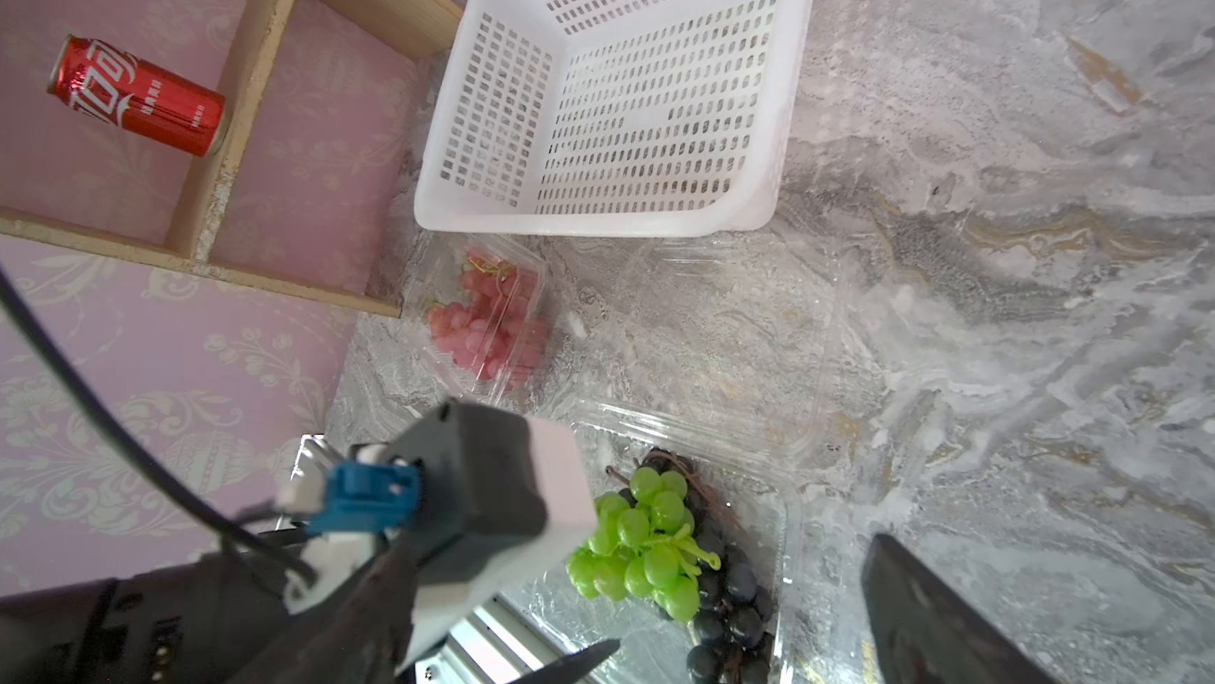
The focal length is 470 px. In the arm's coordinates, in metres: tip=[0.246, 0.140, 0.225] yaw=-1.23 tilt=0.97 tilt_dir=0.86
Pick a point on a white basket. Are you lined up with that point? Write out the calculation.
White basket: at (611, 123)
Going straight down, the gripper lands at: (865, 508)
Offset right in the image ≈ -0.178 m
Offset up in the image ≈ 0.311 m
Image right, in the arm's axes = (cos(yaw), sin(yaw)) = (cos(-1.23), sin(-1.23)) = (0.334, -0.942)
Image up, in the arm's axes = (-sin(yaw), cos(yaw)) = (0.942, 0.334)
Move = offset right × image right + offset up × image up = -0.178 × (0.334, -0.942) + 0.311 × (0.942, 0.334) = (0.234, 0.272) m
Goal = tip + move = (0.246, 0.140) + (0.234, 0.272) = (0.480, 0.412) m
Length of the move = √(0.234² + 0.272²) = 0.359 m
Lined up (within 0.02 m)? 0.359 ≥ 0.02, so no
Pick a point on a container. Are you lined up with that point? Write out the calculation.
Container: at (643, 673)
Going straight down, the gripper lands at: (865, 508)
Offset right in the image ≈ -0.154 m
Offset up in the image ≈ -0.103 m
Image right, in the arm's axes = (cos(yaw), sin(yaw)) = (cos(-1.23), sin(-1.23)) = (0.334, -0.942)
Image up, in the arm's axes = (-sin(yaw), cos(yaw)) = (0.942, 0.334)
Move = offset right × image right + offset up × image up = -0.154 × (0.334, -0.942) + (-0.103) × (0.942, 0.334) = (-0.148, 0.111) m
Goal = tip + move = (0.246, 0.140) + (-0.148, 0.111) = (0.098, 0.251) m
Length of the move = √((-0.148)² + 0.111²) = 0.185 m
Lined up (within 0.02 m)? 0.185 ≥ 0.02, so no
